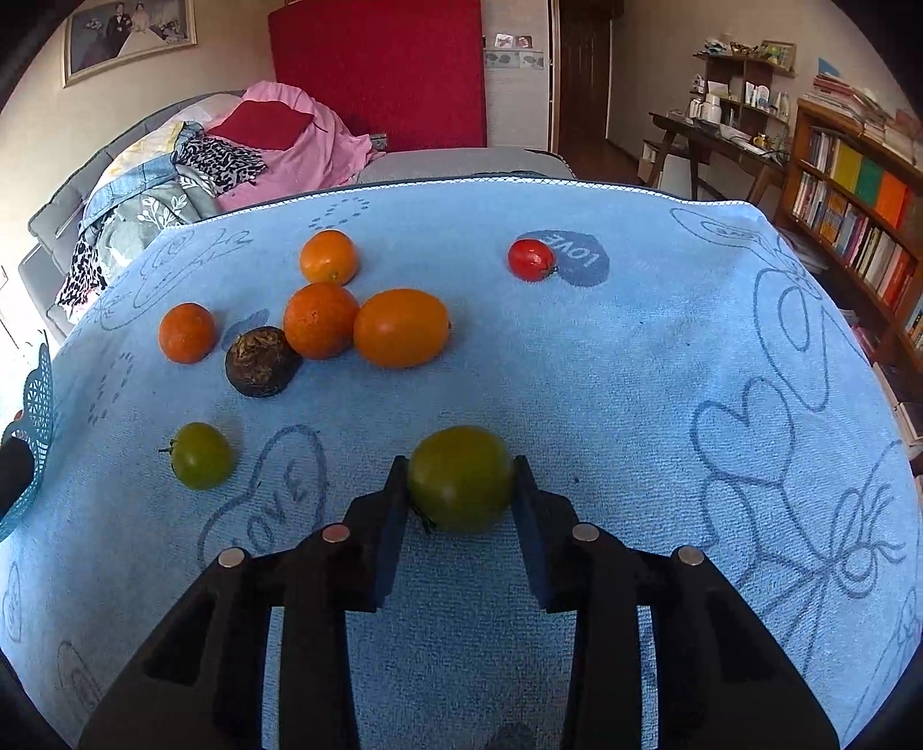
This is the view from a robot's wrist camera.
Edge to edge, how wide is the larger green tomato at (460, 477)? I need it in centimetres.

roughly 3.1 cm

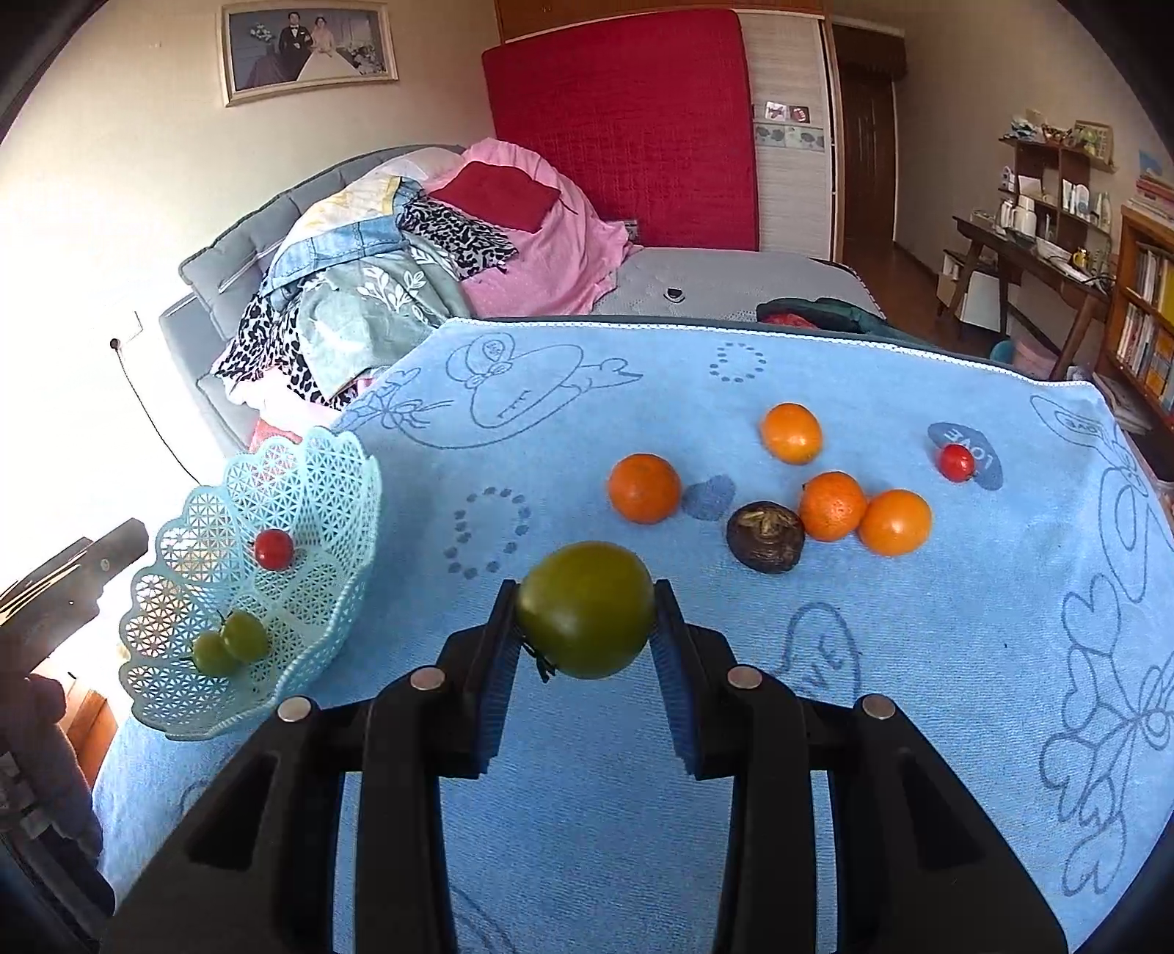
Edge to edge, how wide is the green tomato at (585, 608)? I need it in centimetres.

roughly 3.2 cm

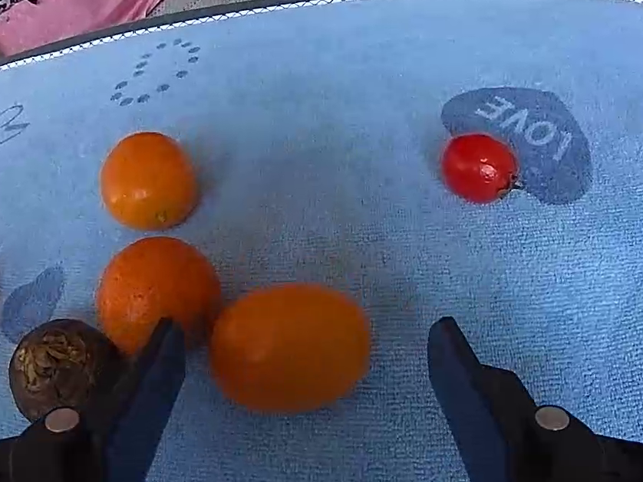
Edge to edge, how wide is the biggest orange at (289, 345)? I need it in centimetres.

roughly 4.2 cm

